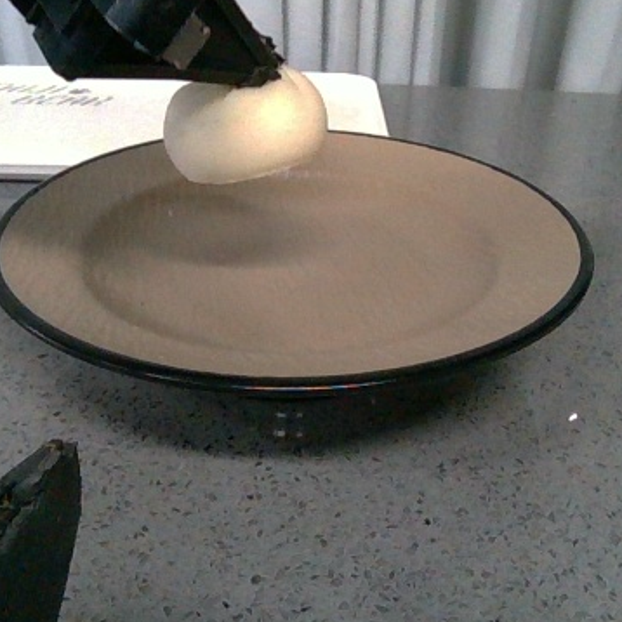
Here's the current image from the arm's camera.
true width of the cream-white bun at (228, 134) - 3.3 centimetres
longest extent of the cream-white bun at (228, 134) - 6.5 centimetres
